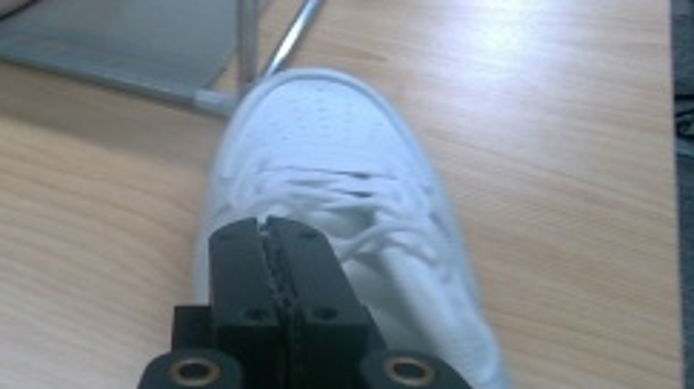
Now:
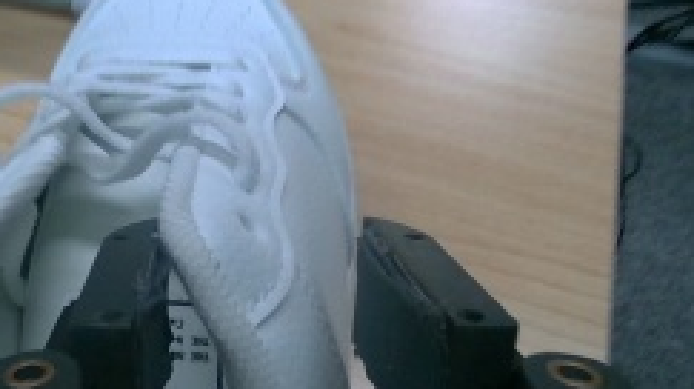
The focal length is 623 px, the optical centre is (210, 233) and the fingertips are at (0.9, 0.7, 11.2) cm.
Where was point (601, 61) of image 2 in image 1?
[657, 173]
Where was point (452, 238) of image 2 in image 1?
[539, 321]
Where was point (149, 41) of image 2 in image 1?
[310, 150]
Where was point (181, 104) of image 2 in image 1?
[359, 208]
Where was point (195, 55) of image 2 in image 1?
[354, 165]
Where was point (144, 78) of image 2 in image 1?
[318, 183]
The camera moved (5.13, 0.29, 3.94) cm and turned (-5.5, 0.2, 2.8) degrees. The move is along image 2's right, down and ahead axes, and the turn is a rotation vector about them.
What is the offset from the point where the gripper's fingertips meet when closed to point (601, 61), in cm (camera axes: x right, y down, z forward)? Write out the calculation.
Match in image 1: (657, 173)
Lens distortion: small
Without the rotation = (657, 173) rotated by (5.5, -0.2, -2.8) degrees = (656, 90)
Shift in x = 656 - 601 = 55 px
Pixels from centre = 656 - 210 = 446 px
Depth = (focal length × move right - pixels from centre × move ahead) / shift = (623 × 5.13 - 446 × 3.94) / 55 = (3195.99 - 1757.24) / 55 = 1438.75 / 55 = 26.2 cm
Right of the camera ≈ 16.6 cm
Down from the camera ≈ -7.3 cm
Offset = (right, down, depth) - fingertips = (16.6, -7.3, 26.2) - (0.9, 0.7, 11.2) = (15.7, -8.0, 15.0) cm
Would closing now pinch that exact spot? no
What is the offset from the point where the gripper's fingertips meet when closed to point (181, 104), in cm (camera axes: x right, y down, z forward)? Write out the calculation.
Match in image 1: (359, 208)
Lens distortion: small
Without the rotation = (359, 208) rotated by (5.5, -0.2, -2.8) degrees = (355, 140)
Shift in x = 355 - 181 = 174 px
Pixels from centre = 355 - 210 = 145 px
Depth = (focal length × move right - pixels from centre × move ahead) / shift = (623 × 5.13 - 145 × 3.94) / 174 = (3195.99 - 571.3) / 174 = 2624.69 / 174 = 15.1 cm
Right of the camera = (x - centre x) × depth / focal length = (181 - 210) × 15.1 / 623 = -0.7 cm
Down from the camera = (y - centre y) × depth / focal length = (104 - 233) × 15.1 / 623 = -3.1 cm
Offset = (right, down, depth) - fingertips = (-0.7, -3.1, 15.1) - (0.9, 0.7, 11.2) = (-1.6, -3.8, 3.9) cm
Would closing now pinch that exact spot? no
